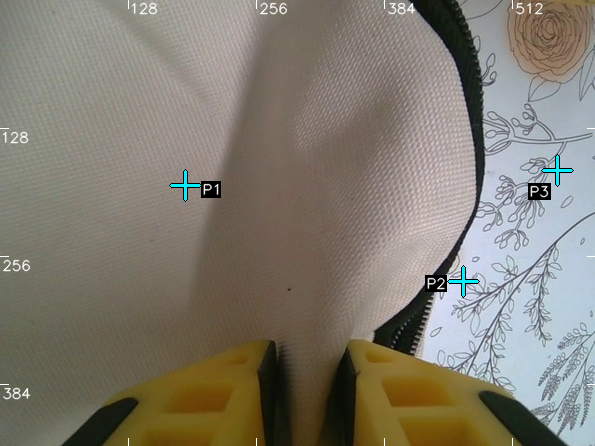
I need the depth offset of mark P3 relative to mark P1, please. 3.2 cm
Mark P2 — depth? 14.1 cm
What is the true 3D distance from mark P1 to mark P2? 10.9 cm
